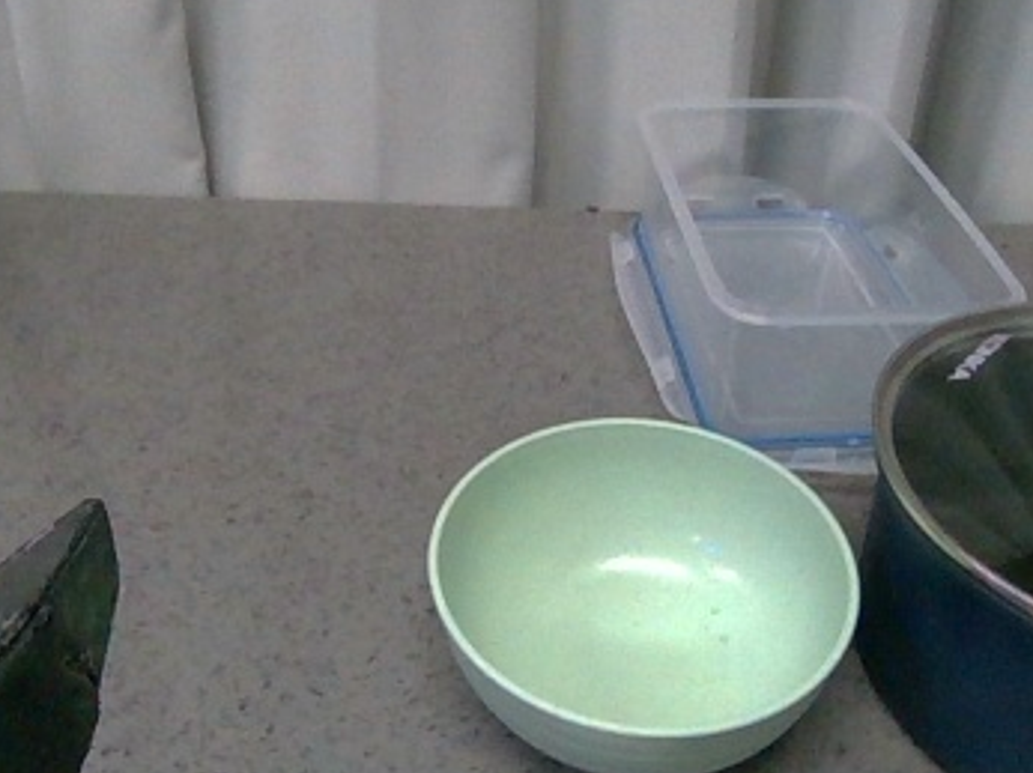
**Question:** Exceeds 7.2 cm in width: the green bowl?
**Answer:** yes

